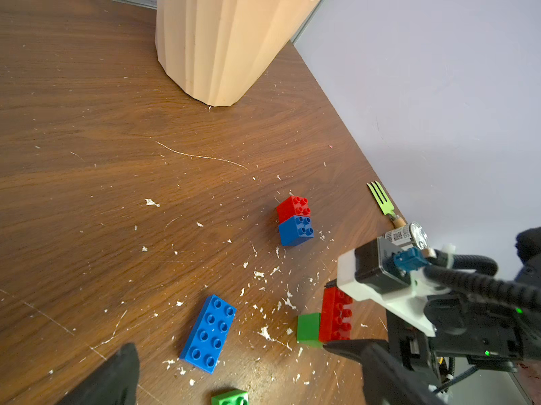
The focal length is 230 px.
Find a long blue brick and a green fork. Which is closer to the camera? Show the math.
Long blue brick: at (205, 342), depth ≈ 22.3 cm
Green fork: at (374, 186), depth ≈ 60.9 cm
Comparison: 22.3 < 60.9
Closer to the camera: long blue brick
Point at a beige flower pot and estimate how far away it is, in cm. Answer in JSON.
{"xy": [219, 39], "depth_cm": 27.8}
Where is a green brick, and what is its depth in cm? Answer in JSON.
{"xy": [307, 321], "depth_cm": 30.1}
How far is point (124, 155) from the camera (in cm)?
27.0
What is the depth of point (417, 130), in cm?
58.7
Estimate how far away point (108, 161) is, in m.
0.26
